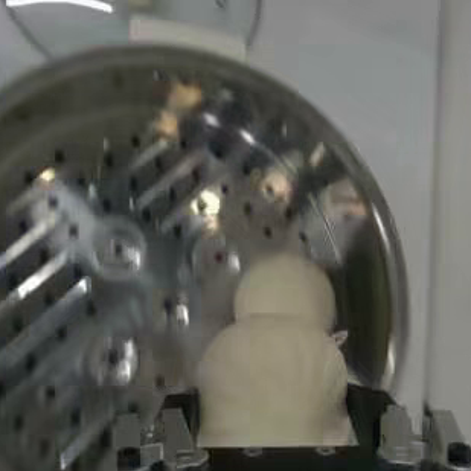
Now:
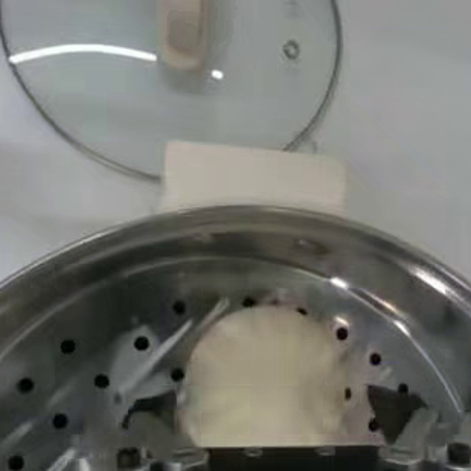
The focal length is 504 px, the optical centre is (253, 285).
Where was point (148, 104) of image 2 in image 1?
[109, 32]
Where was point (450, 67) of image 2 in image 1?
[345, 25]
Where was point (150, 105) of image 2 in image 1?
[110, 33]
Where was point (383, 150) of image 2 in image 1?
[292, 81]
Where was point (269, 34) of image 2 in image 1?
out of view
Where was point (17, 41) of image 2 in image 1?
out of view
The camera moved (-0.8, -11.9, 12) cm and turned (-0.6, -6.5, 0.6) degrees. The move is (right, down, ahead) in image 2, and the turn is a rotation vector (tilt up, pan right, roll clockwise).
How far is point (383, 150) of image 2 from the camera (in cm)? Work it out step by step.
Match in image 1: (292, 81)
Lens distortion: small
Corrected for the turn = (292, 81) rotated by (0.6, 6.5, -0.6) degrees = (348, 71)
Shift in y = 71 - 150 = -79 px
Pixels from centre = 71 - 285 = -214 px
Depth = (focal length × move down - pixels from centre × move ahead) / shift = (504 × (-11.9) - (-214) × 12) / (-79) = (-5997.6 - (-2568)) / (-79) = -3429.6 / (-79) = 43.4 cm
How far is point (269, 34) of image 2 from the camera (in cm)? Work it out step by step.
Match in image 1: out of view, so can't triangulate
Depth ≈ 43.2 cm
